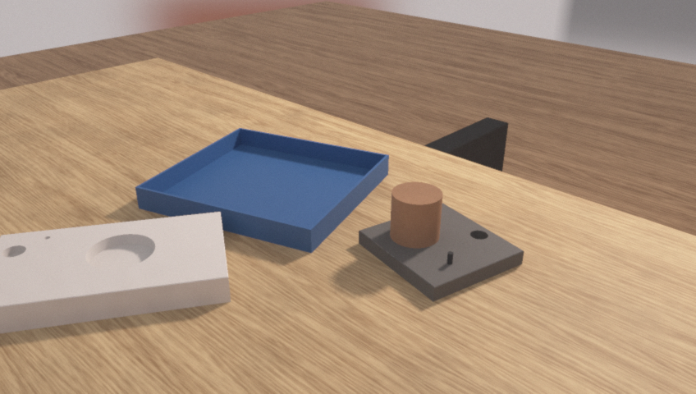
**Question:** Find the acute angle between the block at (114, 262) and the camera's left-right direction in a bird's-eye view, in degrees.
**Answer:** 14 deg

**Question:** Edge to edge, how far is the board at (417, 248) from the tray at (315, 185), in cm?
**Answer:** 2.7 centimeters

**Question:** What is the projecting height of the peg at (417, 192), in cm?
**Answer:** 3.7 centimeters

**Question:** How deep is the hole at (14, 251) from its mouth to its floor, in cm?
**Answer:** 0.6 centimeters

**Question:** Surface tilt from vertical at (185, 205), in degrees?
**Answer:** 0 deg

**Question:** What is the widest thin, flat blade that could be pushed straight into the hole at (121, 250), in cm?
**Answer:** 4.7 centimeters

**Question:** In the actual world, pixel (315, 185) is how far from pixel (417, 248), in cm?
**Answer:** 14.8 centimeters

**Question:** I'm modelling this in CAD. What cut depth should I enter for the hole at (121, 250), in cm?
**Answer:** 0.9 centimeters

